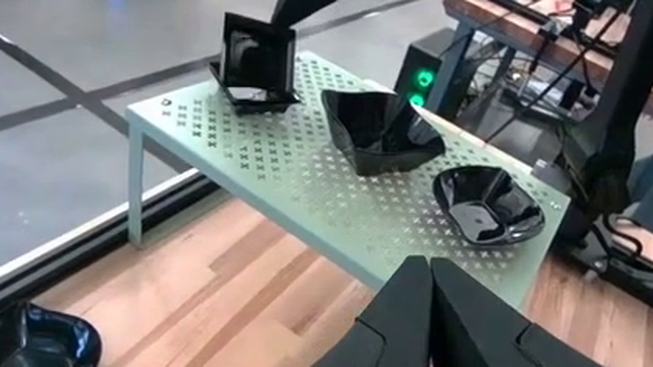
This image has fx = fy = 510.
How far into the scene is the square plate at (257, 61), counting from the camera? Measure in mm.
Approx. 450 millimetres.
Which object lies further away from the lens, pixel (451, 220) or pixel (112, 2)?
Pixel (112, 2).
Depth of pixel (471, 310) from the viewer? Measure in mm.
Approx. 77 millimetres.
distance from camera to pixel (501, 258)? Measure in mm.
Approx. 365 millimetres.
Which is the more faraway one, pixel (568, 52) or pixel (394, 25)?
Pixel (394, 25).
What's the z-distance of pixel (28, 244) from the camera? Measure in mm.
Approx. 1555 millimetres.
